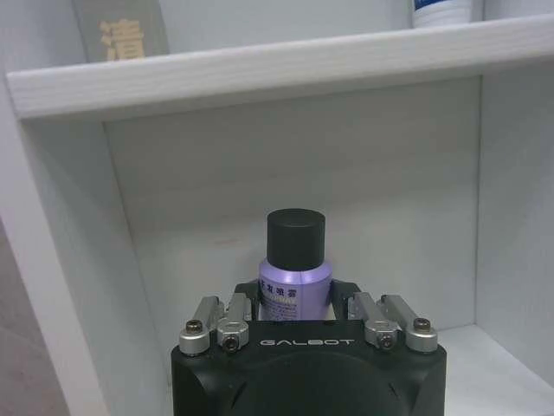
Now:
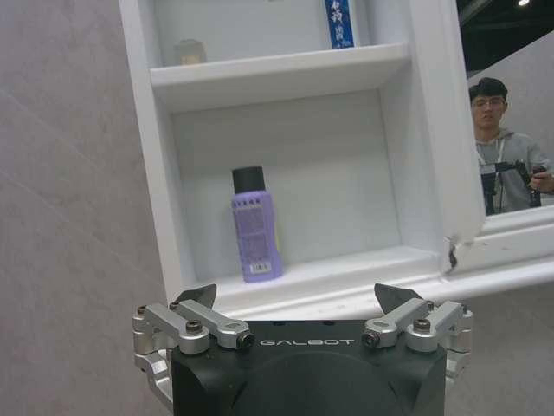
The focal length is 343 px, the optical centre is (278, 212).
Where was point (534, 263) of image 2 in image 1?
out of view
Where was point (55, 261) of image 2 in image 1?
out of view
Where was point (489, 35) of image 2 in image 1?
out of view
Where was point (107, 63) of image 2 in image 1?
out of view
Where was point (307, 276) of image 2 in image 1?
out of view
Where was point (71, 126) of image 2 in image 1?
out of view
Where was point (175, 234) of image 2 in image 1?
out of view
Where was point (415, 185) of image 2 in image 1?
[543, 277]
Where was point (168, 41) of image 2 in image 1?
out of view
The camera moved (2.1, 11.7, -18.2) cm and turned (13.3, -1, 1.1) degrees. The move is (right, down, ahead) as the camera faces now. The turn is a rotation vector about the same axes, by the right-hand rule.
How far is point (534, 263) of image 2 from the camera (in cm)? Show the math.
In image 1: out of view, so can't triangulate
Depth: about 34.9 cm
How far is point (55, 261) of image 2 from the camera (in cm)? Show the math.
In image 1: out of view, so can't triangulate
Depth: about 40.1 cm
